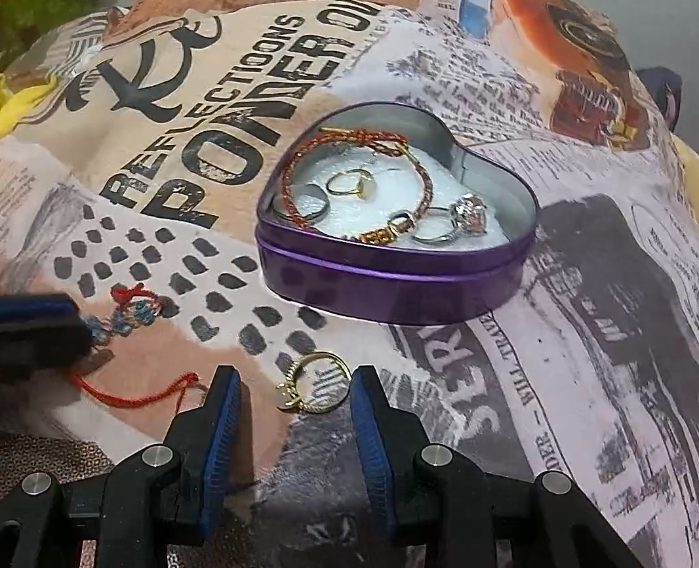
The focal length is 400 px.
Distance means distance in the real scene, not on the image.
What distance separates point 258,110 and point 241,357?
140mm

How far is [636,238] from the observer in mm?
169

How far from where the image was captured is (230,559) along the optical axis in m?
0.090

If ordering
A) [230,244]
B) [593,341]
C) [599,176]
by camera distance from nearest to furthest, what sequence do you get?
[593,341] → [230,244] → [599,176]

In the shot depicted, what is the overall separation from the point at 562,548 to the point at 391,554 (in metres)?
0.057

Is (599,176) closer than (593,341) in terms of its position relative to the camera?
No

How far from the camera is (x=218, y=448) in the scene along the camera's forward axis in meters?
0.080

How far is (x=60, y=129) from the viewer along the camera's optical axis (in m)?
0.185

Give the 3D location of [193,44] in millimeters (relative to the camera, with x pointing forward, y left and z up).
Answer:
(251, 112, 183)

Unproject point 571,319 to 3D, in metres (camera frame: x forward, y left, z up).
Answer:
(0.141, -0.087, -0.014)

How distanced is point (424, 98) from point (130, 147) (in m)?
0.178

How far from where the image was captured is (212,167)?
0.625 ft

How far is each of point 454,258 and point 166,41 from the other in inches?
10.89

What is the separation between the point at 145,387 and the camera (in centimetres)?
11.9

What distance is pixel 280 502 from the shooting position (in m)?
0.103

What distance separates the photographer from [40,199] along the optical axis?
0.149m

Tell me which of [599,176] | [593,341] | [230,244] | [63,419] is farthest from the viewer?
[599,176]

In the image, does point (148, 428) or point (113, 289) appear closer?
point (148, 428)

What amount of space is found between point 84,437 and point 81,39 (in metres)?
1.061

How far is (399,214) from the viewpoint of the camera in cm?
14.3

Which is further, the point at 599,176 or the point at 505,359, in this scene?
the point at 599,176

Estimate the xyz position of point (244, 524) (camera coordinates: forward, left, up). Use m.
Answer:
(0.098, 0.027, -0.069)

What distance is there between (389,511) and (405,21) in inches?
13.00
